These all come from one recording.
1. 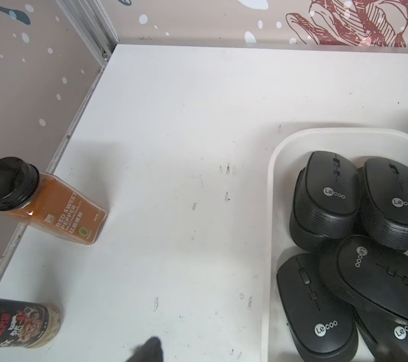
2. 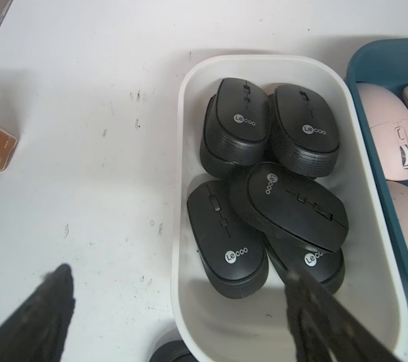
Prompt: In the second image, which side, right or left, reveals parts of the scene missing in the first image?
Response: right

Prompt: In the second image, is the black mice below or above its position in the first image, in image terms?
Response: above

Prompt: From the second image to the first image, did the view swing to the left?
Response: yes

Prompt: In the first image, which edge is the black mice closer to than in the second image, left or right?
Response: right

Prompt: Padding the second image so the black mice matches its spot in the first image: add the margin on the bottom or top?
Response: top

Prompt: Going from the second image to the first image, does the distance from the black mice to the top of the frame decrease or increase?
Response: increase

